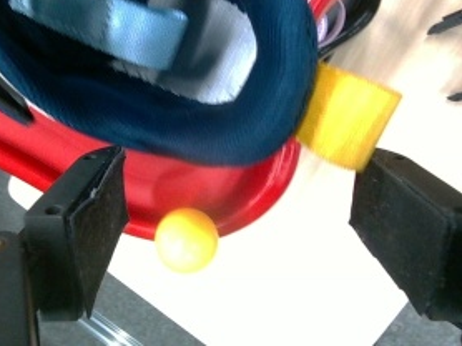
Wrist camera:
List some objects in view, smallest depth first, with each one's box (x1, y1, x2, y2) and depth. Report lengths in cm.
1. yellow block: [296, 63, 401, 171], 7.9 cm
2. orange ball: [155, 208, 219, 273], 16.5 cm

